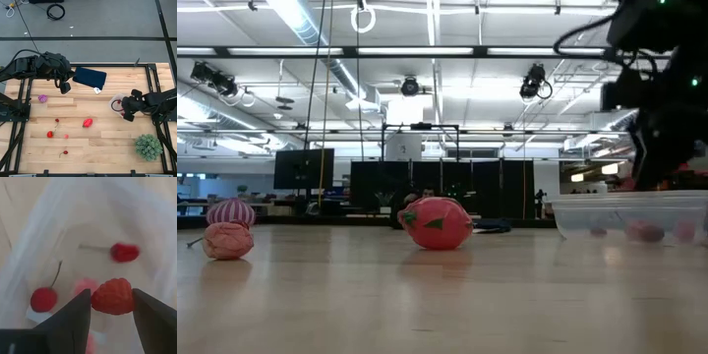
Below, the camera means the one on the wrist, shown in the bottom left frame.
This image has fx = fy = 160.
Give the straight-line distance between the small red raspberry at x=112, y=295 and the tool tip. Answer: The separation between the fingertips and the small red raspberry at x=112, y=295 measures 1.5 cm.
